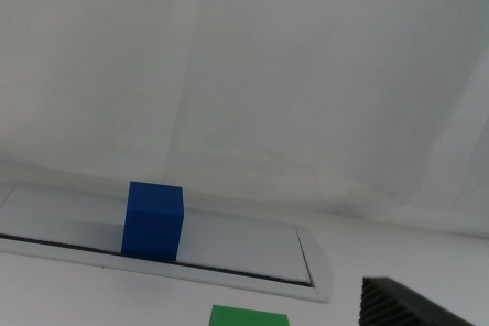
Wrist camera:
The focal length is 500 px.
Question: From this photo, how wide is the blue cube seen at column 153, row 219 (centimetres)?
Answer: About 4.6 centimetres.

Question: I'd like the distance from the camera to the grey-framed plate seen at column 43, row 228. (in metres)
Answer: About 0.443 metres.

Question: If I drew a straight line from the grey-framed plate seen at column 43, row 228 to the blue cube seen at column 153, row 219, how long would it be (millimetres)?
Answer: About 106 millimetres.

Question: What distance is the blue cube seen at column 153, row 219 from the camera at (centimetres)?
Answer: About 40.7 centimetres.

